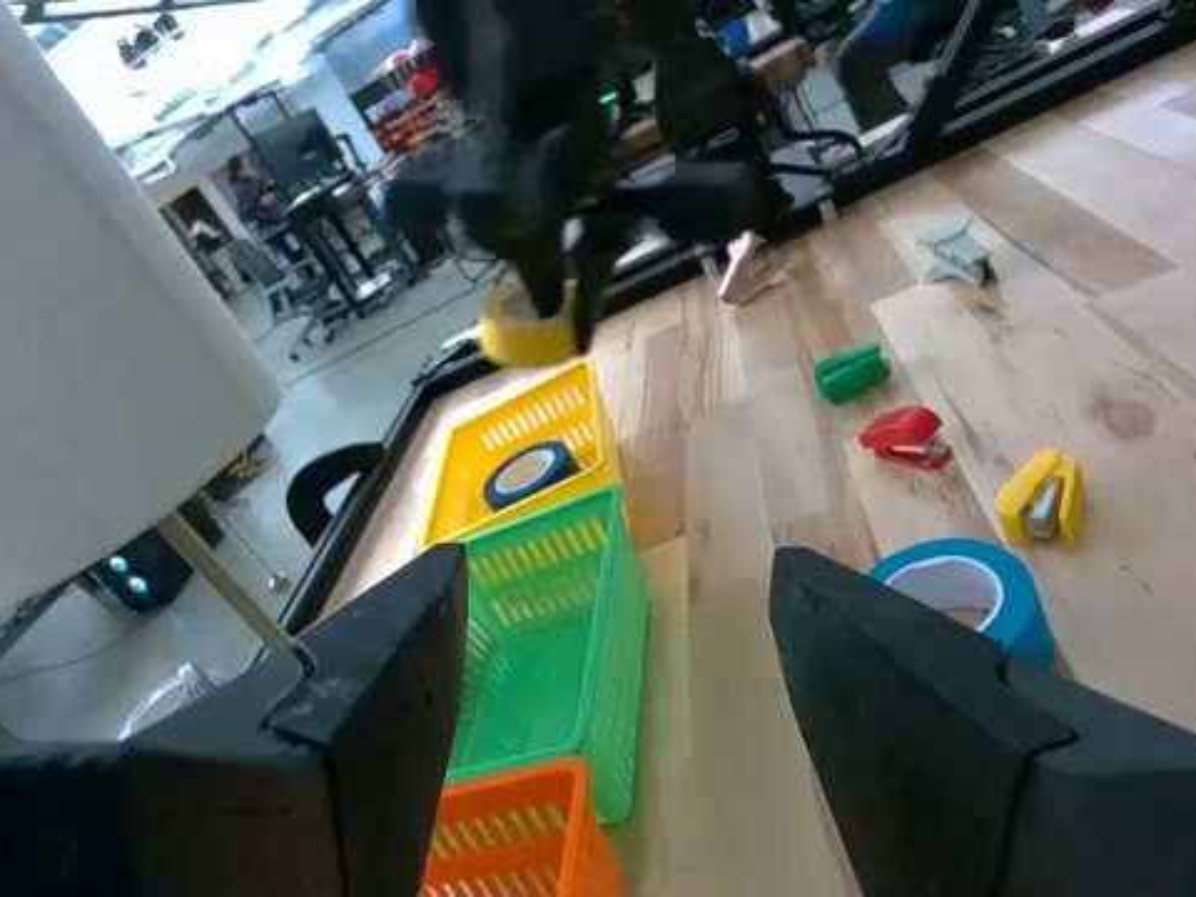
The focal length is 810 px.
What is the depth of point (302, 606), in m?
0.56
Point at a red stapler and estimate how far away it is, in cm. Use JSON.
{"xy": [900, 439], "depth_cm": 37.1}
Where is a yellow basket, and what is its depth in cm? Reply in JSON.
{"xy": [559, 412], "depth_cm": 54.9}
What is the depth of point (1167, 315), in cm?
37.3
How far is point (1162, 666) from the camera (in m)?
0.24
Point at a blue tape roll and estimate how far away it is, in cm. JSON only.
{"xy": [945, 571], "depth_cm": 28.8}
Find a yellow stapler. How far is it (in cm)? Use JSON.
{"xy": [1040, 499], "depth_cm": 30.3}
